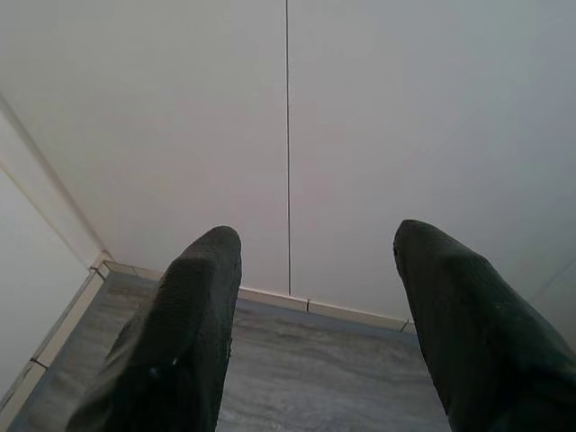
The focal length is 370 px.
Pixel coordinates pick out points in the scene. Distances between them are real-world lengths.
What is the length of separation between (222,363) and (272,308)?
0.765 meters

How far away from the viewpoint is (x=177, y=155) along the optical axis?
511 millimetres

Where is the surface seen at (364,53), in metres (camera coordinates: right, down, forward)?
(0.074, -0.148, 0.345)

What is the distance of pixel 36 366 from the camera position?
0.704 meters

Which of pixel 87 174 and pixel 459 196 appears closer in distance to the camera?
pixel 459 196

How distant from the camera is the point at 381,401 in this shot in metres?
0.691

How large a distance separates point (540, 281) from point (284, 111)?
451 mm

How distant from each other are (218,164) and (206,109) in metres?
0.089

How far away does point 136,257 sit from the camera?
0.804m

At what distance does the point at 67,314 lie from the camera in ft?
2.486

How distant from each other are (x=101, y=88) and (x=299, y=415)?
0.632m

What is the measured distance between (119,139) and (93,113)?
0.148ft

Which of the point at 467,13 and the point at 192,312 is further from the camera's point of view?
the point at 467,13

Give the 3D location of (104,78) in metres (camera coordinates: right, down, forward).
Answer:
(-0.219, -0.158, 0.438)

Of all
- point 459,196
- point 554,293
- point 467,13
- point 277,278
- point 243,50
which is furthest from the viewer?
point 277,278

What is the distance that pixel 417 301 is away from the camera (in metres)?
0.087

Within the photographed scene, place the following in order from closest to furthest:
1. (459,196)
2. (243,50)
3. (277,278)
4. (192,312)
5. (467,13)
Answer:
(192,312) < (467,13) < (243,50) < (459,196) < (277,278)

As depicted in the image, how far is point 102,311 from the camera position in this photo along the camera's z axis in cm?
81.3

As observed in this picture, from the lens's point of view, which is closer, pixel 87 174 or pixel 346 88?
pixel 346 88

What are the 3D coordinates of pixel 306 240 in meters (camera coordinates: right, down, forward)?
(0.031, 0.050, 0.599)

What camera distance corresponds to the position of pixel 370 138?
41.6cm

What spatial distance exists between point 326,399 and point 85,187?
589 mm

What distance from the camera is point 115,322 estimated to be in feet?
2.616
